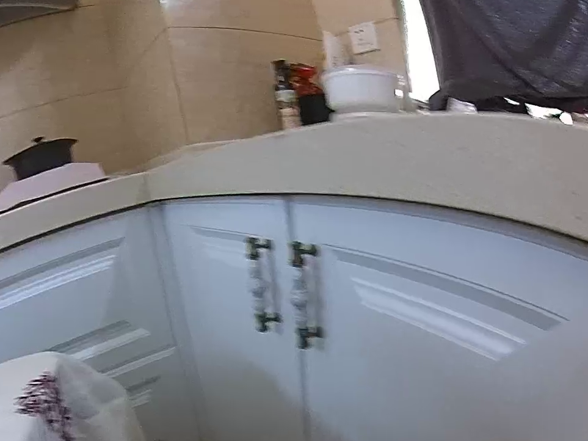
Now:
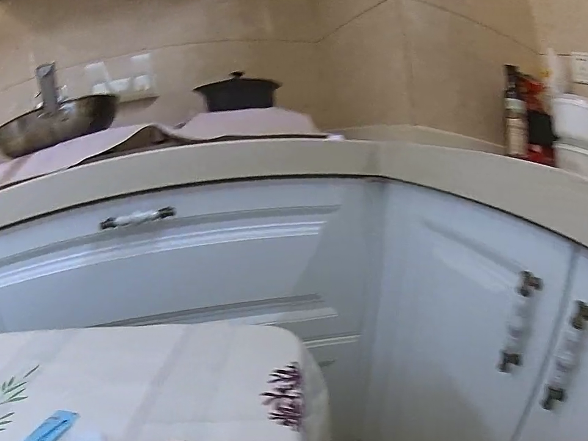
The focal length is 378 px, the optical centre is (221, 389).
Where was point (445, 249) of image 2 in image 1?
[208, 246]
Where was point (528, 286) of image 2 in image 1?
[256, 249]
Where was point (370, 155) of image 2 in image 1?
[142, 185]
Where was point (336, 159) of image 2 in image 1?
[114, 197]
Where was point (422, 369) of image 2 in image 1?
[227, 358]
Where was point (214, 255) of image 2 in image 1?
[26, 308]
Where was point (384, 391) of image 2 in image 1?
[212, 390]
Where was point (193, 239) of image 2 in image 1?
[7, 299]
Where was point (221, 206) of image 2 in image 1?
[23, 265]
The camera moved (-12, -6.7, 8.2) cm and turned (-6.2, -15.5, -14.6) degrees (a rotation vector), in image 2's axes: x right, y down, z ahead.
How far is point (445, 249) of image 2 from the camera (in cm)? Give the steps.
In image 1: (208, 246)
Lens distortion: too large to triangulate
Depth by eye ~ 42.8 cm
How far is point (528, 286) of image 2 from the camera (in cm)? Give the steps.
In image 1: (256, 249)
Lens distortion: too large to triangulate
Depth by eye ~ 27.2 cm
